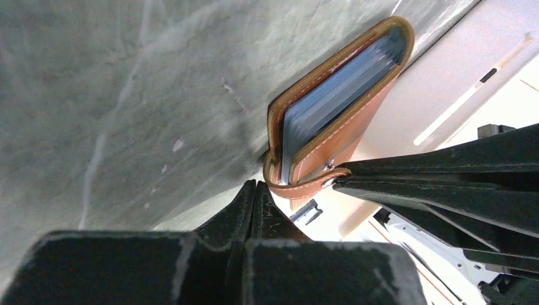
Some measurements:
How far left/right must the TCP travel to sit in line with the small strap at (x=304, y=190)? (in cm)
About 2 cm to the right, I think.

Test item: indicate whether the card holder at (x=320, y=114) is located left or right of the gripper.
The card holder at (x=320, y=114)? right.

